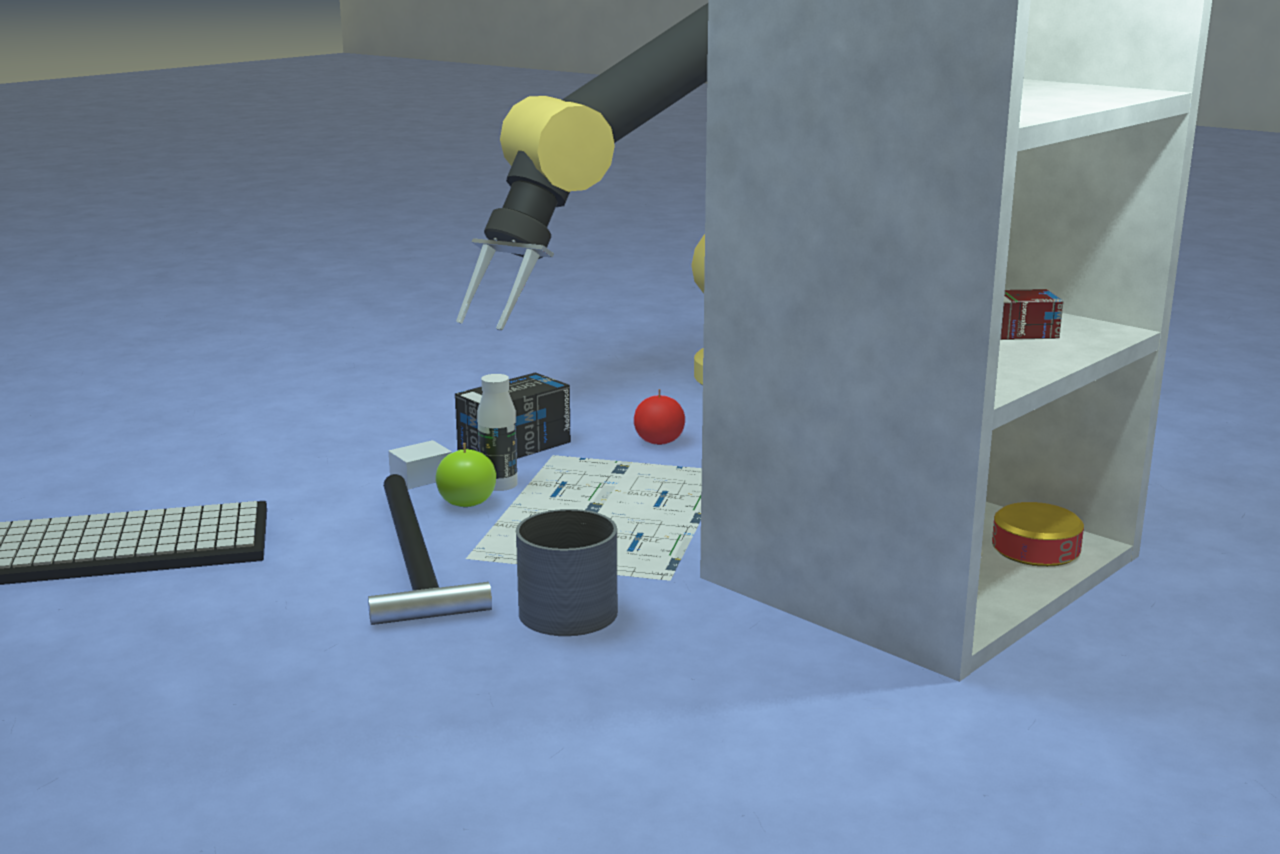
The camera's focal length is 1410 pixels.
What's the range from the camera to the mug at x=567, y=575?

1.24 m

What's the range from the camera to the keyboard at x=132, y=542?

1.41 m

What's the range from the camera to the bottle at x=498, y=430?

1.55 m

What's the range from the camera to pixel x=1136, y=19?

1.26 m

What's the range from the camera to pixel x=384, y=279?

2.50 m

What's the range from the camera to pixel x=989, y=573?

1.34 m

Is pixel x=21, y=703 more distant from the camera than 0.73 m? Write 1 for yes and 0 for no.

1

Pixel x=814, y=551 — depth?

1.26 m

